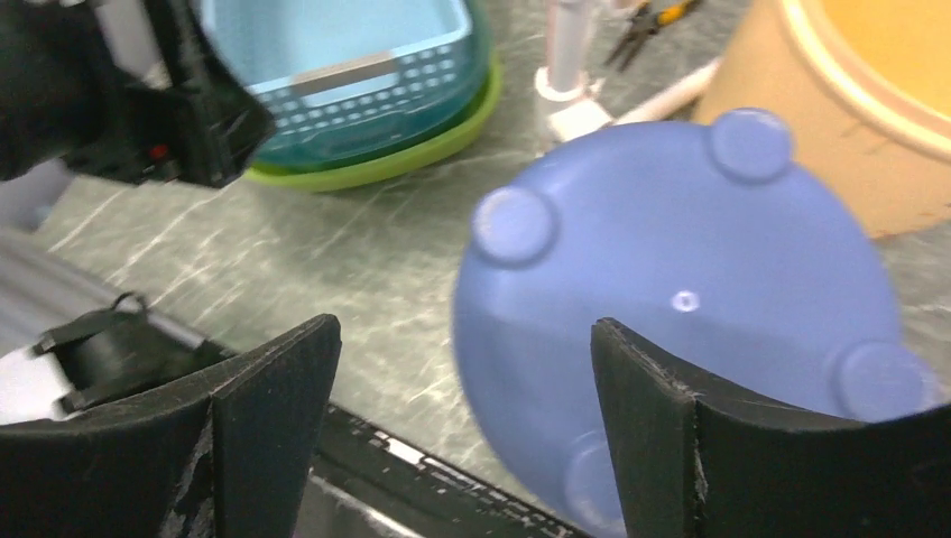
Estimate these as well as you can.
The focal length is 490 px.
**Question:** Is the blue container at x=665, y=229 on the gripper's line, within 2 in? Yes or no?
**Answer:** no

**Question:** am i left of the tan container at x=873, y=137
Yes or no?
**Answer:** yes

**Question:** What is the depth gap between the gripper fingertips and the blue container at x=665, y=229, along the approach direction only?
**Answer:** 0.061 m

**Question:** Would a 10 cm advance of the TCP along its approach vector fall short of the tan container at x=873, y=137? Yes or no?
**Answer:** yes

